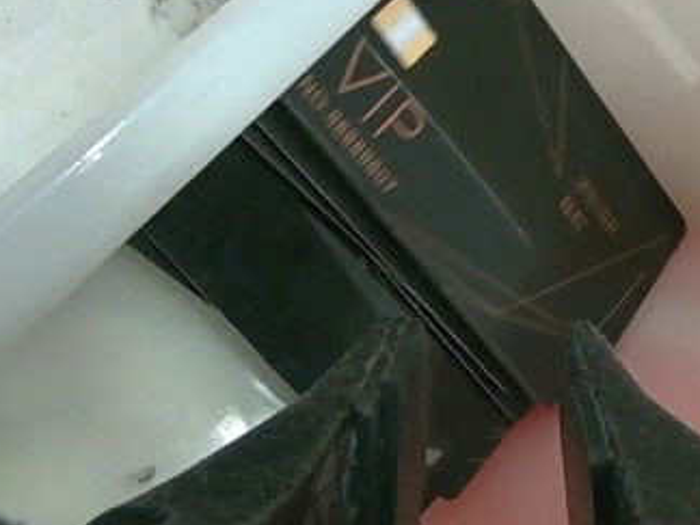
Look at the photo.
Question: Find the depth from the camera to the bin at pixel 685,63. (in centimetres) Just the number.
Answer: 16.1

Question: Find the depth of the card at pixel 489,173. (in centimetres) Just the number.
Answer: 17.7

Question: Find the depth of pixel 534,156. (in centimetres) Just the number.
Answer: 18.2

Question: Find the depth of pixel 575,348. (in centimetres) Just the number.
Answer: 12.2

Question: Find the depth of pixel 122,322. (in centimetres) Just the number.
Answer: 17.5

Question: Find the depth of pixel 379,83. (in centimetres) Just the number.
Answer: 16.5

